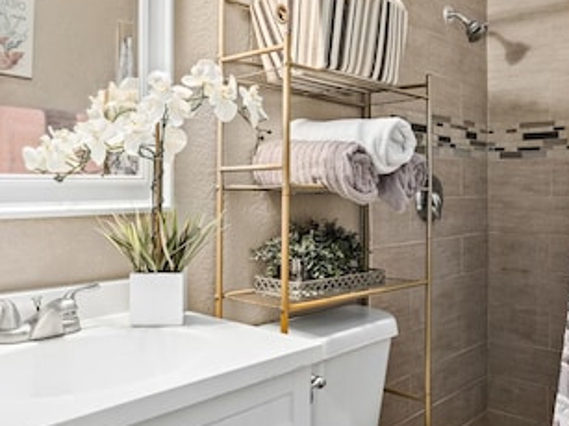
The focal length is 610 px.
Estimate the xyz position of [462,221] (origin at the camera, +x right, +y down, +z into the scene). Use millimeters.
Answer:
(705, 32, 2377)

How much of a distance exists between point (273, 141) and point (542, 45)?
1413 mm

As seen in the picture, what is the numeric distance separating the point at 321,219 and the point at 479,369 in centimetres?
118

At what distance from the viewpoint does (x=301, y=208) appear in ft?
5.69

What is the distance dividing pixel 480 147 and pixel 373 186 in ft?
4.17

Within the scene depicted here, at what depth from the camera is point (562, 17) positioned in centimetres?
230

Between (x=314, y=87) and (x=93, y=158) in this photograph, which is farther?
(x=314, y=87)

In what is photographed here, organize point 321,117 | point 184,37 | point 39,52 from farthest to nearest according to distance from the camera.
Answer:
1. point 321,117
2. point 184,37
3. point 39,52

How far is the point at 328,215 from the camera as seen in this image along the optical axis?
1.81m

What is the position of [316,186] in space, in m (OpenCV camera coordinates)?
(0.08, -0.06, 1.45)

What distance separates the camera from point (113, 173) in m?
1.37

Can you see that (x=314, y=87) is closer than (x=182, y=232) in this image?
No

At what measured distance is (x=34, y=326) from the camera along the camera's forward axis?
1173 mm

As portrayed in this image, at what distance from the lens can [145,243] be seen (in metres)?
1.35

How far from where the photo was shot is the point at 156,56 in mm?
1408

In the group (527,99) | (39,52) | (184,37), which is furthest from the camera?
(527,99)

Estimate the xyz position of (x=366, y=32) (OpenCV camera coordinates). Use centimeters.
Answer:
(21, -47, 157)

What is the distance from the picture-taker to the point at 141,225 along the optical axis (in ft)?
4.58

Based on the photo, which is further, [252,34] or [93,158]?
[252,34]

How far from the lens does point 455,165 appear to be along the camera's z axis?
233cm

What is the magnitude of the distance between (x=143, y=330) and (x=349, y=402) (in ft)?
1.79

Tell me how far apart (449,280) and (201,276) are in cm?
114

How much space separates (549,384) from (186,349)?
5.62ft
